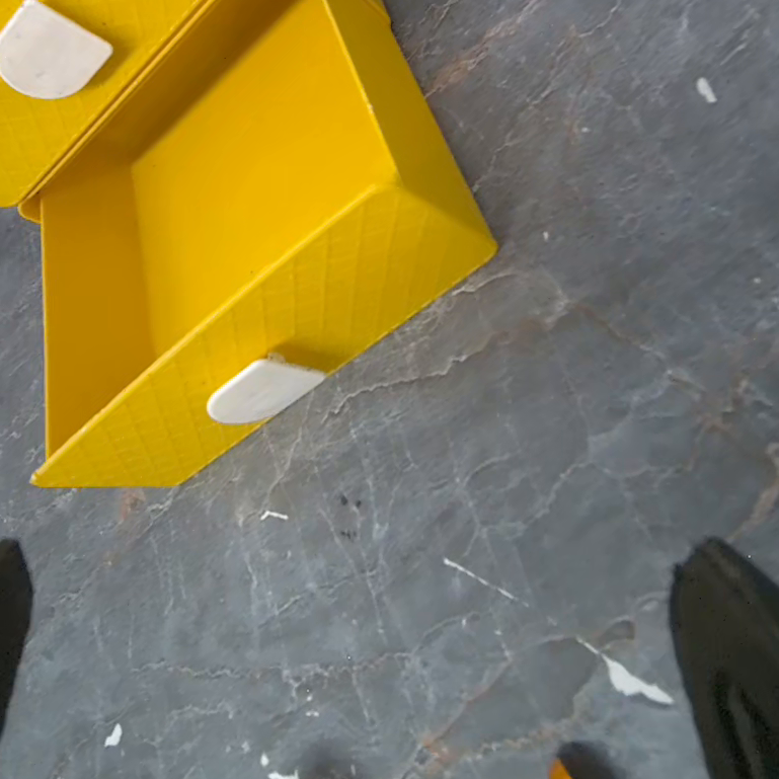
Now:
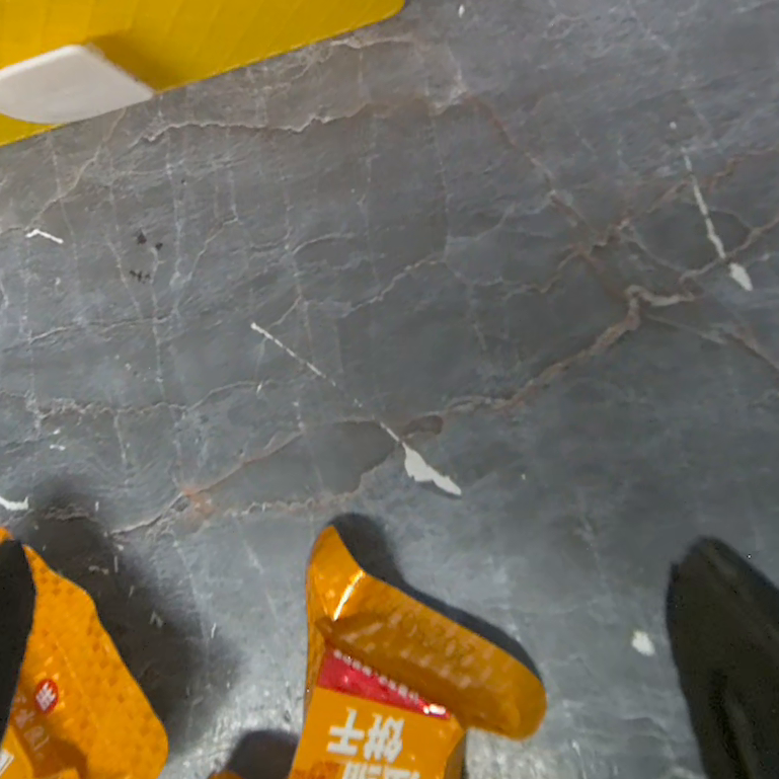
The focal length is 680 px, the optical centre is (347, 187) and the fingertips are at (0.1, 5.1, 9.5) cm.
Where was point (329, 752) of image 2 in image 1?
out of view
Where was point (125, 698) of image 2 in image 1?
out of view
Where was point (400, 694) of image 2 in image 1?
out of view
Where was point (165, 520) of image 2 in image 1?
[412, 775]
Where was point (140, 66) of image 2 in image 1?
[311, 358]
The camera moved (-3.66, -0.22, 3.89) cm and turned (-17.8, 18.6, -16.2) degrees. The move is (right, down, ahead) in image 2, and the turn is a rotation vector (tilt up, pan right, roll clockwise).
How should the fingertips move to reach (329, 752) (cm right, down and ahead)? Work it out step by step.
Match in image 1: out of view, so can't triangulate
Depth by eye ≈ 14.2 cm
Right of the camera ≈ -0.4 cm
Down from the camera ≈ 11.0 cm
From the fingertips = (right, down, depth) - fingertips = (-0.4, 11.0, 14.2) - (0.1, 5.1, 9.5) = (-0.5, 5.9, 4.7) cm
Between the fingers? no
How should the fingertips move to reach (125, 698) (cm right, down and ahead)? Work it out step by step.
Match in image 1: out of view, so can't triangulate
Depth by eye ≈ 16.1 cm
Right of the camera ≈ -5.3 cm
Down from the camera ≈ 11.3 cm
From the fingertips = (right, down, depth) - fingertips = (-5.3, 11.3, 16.1) - (0.1, 5.1, 9.5) = (-5.4, 6.2, 6.6) cm
Between the fingers? no
